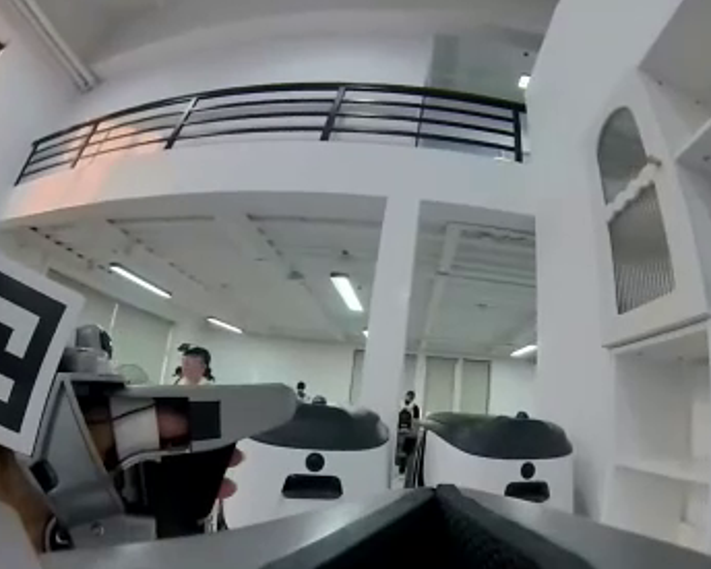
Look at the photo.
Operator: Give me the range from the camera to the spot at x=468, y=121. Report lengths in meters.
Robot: 2.440
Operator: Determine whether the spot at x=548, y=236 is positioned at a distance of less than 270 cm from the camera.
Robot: yes
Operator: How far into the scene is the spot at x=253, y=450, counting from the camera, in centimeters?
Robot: 80.9
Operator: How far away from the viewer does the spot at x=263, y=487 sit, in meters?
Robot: 0.771
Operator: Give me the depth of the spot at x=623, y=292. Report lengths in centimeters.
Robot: 50.6
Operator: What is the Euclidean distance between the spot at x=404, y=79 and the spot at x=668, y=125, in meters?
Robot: 3.267
